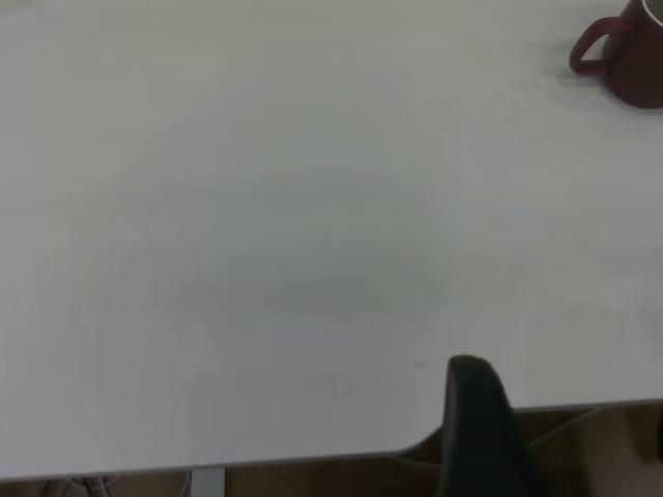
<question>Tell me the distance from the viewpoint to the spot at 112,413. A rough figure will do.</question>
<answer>I'd say 43 centimetres.</answer>
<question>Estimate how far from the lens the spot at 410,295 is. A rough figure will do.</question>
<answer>47 centimetres.</answer>
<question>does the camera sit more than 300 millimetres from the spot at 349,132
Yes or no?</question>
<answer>Yes.</answer>
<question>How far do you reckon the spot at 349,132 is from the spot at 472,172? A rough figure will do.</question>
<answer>Looks like 11 centimetres.</answer>
